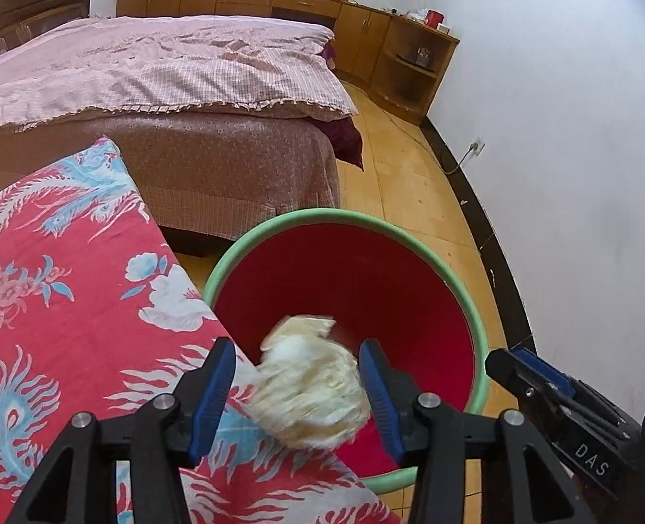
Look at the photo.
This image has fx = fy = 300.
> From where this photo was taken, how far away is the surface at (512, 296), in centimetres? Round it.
It's about 100 centimetres away.
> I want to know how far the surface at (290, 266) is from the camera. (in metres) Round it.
Somewhere near 0.30 metres.
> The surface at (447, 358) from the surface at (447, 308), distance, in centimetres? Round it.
Straight line: 5 centimetres.
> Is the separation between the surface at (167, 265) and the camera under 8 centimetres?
nope
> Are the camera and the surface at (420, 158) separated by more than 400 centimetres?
nope
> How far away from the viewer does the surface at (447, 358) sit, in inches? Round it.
About 10 inches.
